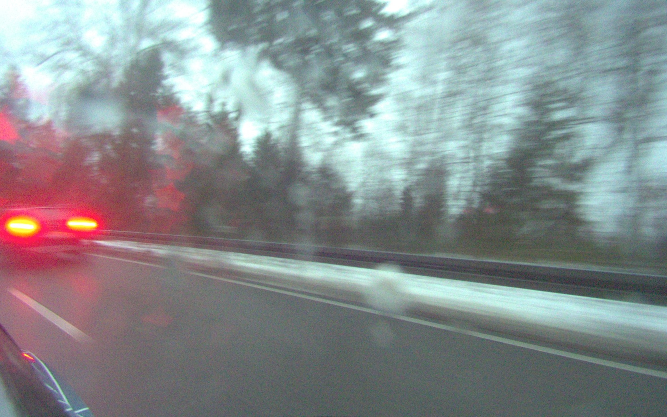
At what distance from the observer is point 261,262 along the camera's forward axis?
1100 centimetres

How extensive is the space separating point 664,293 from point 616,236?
5.36 m

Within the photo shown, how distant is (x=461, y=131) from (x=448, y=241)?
3580 mm

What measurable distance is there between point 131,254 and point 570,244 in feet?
41.4

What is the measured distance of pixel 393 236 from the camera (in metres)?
9.99

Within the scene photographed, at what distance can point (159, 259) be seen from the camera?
1002 centimetres

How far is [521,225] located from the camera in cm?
763

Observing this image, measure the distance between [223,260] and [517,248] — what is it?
819 cm

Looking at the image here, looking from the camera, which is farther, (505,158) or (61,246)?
(505,158)

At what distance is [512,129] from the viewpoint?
8.16m

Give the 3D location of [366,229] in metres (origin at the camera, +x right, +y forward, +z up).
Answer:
(1.19, 10.77, -0.68)

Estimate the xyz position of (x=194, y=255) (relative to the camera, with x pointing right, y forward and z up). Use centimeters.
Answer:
(-421, 1090, -148)

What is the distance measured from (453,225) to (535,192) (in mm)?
19271

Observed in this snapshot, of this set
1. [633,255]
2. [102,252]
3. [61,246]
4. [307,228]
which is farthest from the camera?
[307,228]

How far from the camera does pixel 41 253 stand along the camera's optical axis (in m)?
7.49

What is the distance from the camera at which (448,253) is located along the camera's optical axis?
8464mm

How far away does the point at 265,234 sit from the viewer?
12028mm

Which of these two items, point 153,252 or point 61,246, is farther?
point 153,252

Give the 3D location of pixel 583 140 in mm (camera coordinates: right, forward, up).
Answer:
(12208, 16570, 3103)

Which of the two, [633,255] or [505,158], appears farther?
[505,158]

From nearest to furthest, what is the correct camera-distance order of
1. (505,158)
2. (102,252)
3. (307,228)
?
1. (102,252)
2. (307,228)
3. (505,158)

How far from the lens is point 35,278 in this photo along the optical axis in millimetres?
7674

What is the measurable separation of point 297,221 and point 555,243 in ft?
25.9
